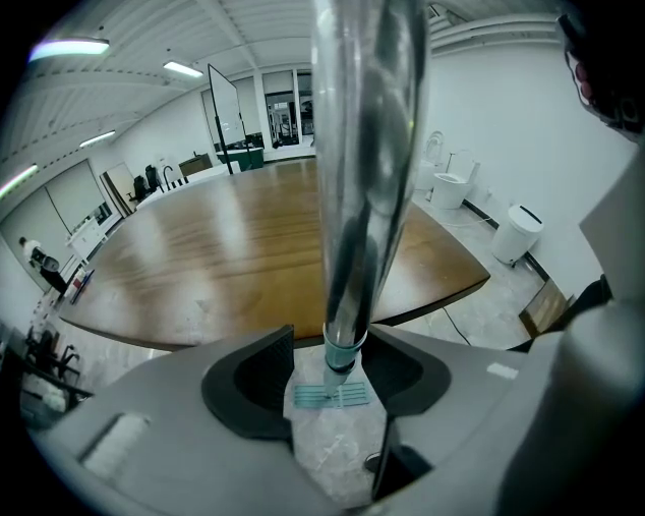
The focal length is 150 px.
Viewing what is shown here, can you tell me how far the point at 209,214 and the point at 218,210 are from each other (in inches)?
0.81

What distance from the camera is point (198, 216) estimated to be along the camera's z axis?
0.264 meters

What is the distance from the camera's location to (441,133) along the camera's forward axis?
1490 mm

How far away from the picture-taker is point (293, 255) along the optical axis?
171mm

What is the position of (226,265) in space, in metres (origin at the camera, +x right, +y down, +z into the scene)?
(-0.114, 0.009, 0.165)

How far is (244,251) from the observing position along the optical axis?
0.180 m

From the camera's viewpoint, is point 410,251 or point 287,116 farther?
point 287,116

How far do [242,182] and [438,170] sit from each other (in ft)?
8.613

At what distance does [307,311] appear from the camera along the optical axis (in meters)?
0.124

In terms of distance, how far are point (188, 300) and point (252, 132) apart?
4945mm

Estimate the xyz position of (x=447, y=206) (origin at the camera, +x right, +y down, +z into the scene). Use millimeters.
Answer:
(1614, -660, 1582)

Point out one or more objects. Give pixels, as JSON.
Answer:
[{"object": "shiny pole", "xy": [356, 201]}]

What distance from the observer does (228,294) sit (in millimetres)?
137

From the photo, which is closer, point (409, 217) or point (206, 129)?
point (409, 217)

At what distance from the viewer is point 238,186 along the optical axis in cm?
36.9

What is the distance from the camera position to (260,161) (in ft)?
11.241

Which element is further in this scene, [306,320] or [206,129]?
[206,129]

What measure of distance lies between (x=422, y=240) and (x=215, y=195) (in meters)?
0.467
